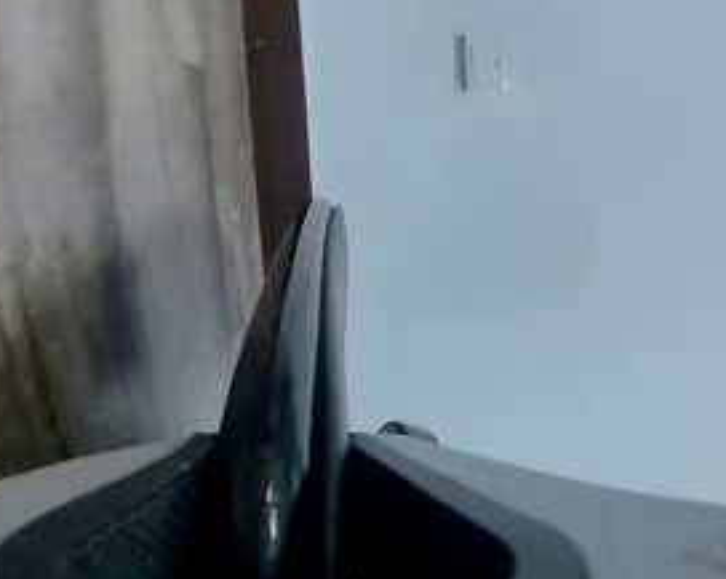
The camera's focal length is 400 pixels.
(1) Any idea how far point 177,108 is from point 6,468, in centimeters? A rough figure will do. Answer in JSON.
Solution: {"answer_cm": 30}
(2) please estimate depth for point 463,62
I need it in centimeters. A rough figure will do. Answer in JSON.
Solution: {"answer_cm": 55}
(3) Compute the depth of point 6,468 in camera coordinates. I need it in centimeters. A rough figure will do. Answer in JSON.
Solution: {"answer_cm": 13}
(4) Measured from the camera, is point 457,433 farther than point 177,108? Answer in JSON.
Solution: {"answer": true}
